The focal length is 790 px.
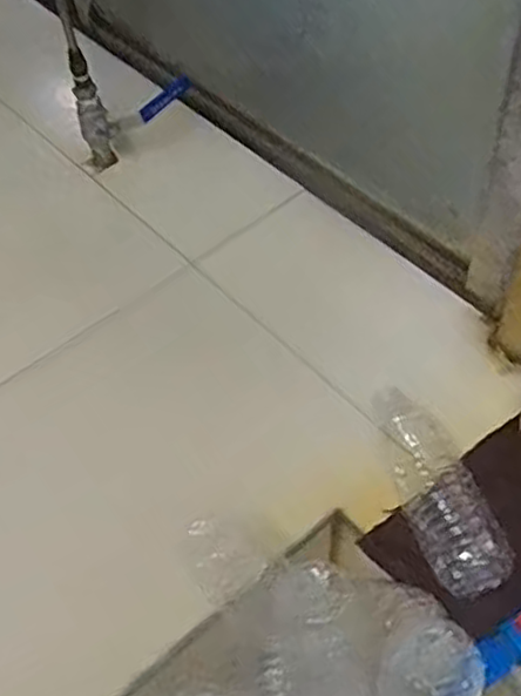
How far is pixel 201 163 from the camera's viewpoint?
948 millimetres

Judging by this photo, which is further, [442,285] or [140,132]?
[140,132]

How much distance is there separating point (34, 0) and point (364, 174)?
642 mm

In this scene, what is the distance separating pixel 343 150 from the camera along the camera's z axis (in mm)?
927

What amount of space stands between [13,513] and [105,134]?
16.48 inches

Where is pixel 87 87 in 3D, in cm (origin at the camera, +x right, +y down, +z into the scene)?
(-18.7, -28.1, 84.1)

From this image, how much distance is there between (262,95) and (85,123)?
197 mm

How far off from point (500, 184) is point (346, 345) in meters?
0.22

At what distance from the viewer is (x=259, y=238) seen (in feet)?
2.73

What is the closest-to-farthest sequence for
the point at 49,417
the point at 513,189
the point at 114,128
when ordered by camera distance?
the point at 513,189, the point at 49,417, the point at 114,128

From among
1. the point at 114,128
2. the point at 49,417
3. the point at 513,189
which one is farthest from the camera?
the point at 114,128

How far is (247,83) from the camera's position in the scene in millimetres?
854

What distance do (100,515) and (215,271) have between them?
26.6 cm

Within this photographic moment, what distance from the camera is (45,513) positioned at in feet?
2.50

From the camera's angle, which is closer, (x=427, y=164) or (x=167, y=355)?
(x=167, y=355)

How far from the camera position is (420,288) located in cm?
76.9

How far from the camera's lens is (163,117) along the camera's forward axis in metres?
0.89

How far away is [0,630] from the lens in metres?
0.80

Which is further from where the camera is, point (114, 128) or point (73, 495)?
point (114, 128)

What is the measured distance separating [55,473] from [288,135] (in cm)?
45.2

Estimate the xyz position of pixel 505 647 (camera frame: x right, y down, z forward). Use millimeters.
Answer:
(159, 194, 526)

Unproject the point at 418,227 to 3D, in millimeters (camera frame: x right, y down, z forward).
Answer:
(161, -124, 805)

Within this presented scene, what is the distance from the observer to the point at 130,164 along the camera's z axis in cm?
92.4
